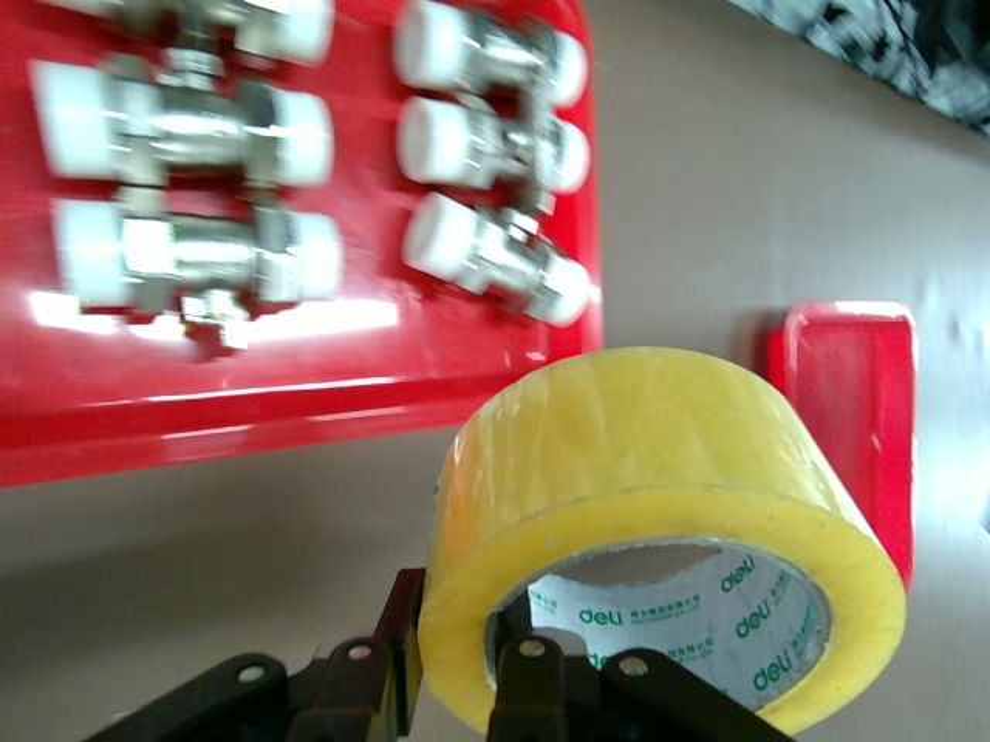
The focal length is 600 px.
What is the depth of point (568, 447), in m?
0.12
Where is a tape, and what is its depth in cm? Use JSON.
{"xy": [647, 455], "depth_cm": 11.6}
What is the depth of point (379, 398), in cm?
31.5
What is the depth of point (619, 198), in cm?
43.1
